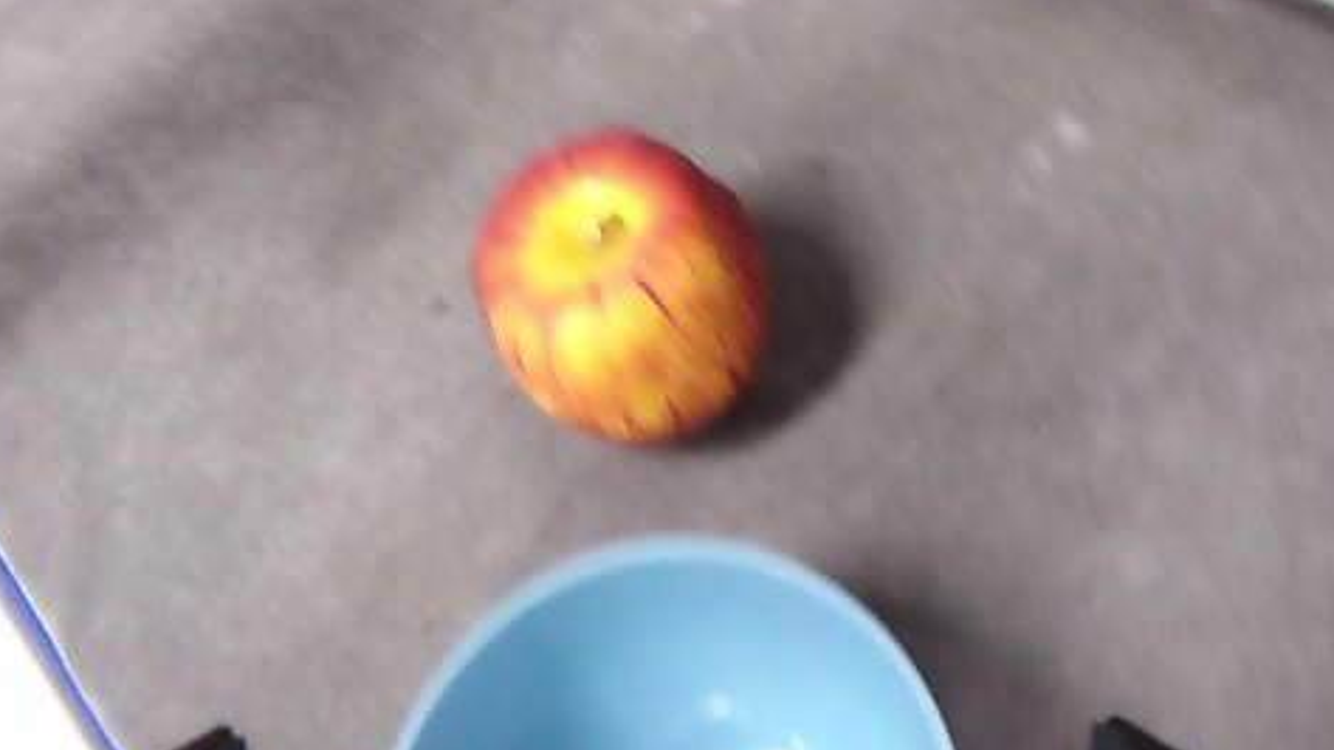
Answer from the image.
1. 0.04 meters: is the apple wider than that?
Yes
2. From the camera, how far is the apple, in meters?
0.293 meters
